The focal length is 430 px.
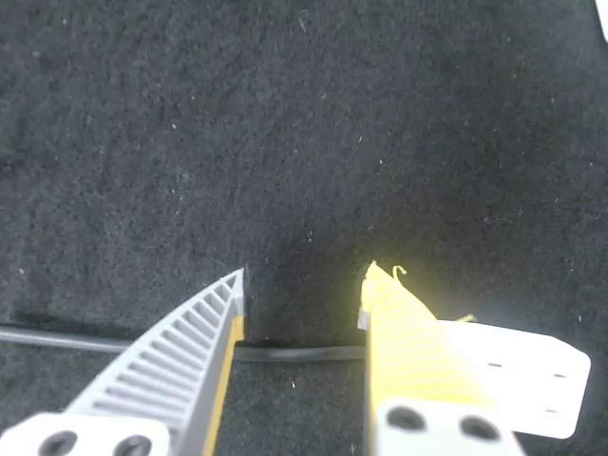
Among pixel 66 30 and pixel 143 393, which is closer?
pixel 143 393

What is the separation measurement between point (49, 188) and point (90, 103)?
1.16 inches

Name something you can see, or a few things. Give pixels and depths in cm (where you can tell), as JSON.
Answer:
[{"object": "black cable", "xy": [298, 352]}, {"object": "white rectangular outlet block", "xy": [533, 381], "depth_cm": 13.6}]

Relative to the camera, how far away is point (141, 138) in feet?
0.450

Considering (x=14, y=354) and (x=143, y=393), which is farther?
(x=14, y=354)

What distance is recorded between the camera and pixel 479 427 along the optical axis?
7.0 centimetres

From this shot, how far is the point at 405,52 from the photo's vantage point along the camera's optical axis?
0.147 meters

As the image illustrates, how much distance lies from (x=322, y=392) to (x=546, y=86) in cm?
13.3

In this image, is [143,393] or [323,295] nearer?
[143,393]

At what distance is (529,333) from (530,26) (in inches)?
4.25

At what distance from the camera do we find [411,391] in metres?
0.077

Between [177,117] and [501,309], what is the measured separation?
0.129 metres

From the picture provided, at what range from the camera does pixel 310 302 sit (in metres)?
0.146

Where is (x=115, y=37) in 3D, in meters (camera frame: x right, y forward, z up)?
(-0.056, 0.136, 0.058)

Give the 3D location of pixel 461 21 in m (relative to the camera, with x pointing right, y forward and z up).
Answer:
(0.058, 0.149, 0.069)

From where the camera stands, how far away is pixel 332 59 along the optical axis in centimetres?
14.4

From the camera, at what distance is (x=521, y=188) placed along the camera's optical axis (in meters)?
0.153

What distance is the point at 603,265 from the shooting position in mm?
158
